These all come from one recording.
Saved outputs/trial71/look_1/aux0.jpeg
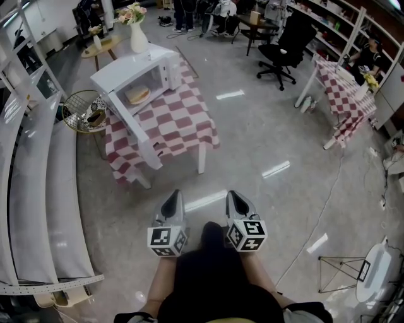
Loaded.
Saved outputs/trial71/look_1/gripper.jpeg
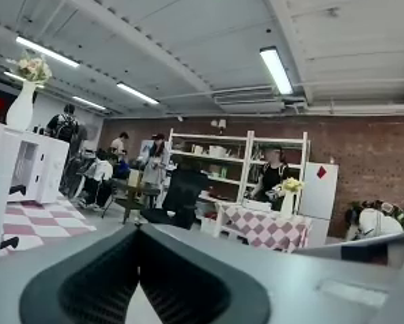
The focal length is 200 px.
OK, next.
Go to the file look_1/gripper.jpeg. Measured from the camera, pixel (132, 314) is 1.22 metres away.
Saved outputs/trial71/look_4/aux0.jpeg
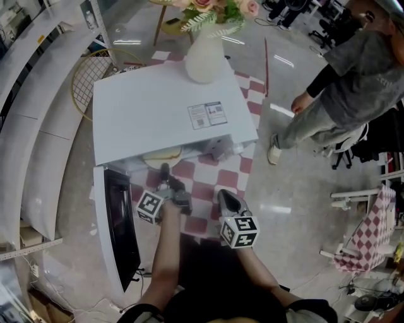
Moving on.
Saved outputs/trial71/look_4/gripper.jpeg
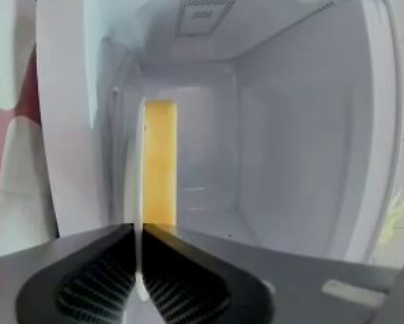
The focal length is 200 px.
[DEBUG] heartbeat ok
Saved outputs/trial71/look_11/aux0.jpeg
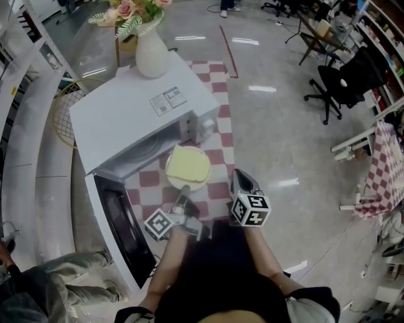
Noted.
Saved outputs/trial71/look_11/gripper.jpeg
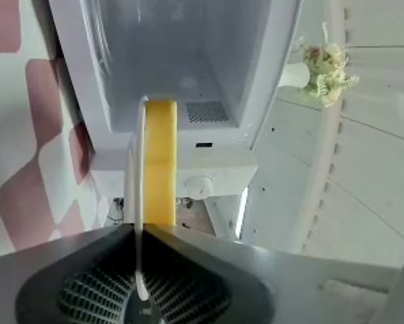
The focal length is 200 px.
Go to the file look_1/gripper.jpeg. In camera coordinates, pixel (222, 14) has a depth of 2.17 metres.
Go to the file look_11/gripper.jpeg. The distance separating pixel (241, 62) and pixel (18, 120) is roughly 0.25 metres.
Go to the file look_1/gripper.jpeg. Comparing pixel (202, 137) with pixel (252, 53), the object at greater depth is pixel (202, 137).
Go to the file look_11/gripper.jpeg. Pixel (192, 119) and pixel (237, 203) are 4.93 metres apart.
